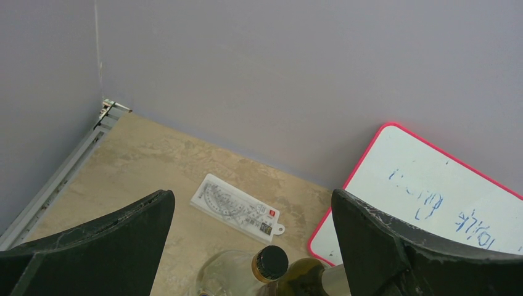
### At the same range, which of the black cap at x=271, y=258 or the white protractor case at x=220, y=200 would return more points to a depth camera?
the white protractor case

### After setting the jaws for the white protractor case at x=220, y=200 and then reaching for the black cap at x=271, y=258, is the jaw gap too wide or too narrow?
too wide

